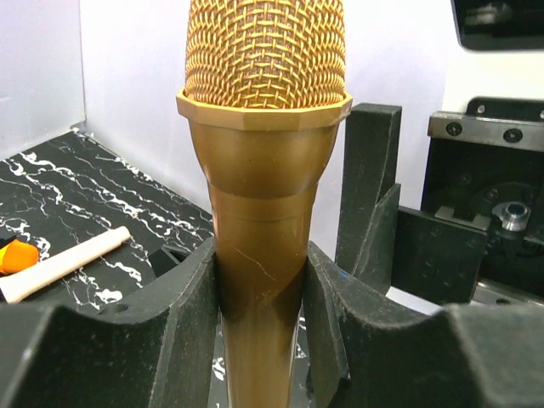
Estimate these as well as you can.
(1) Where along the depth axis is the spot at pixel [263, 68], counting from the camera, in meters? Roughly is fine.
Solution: 0.08 meters, roughly.
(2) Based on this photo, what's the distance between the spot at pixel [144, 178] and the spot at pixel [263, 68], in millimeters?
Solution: Straight line: 688 millimeters.
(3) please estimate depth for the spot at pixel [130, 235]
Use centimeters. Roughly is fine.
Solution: The spot at pixel [130, 235] sits about 61 centimeters away.
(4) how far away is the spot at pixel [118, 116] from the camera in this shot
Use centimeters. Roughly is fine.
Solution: About 72 centimeters from the camera.
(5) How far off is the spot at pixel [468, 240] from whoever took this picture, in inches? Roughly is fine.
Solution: Its depth is about 6 inches.
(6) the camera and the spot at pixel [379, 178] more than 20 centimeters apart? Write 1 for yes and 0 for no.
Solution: 0
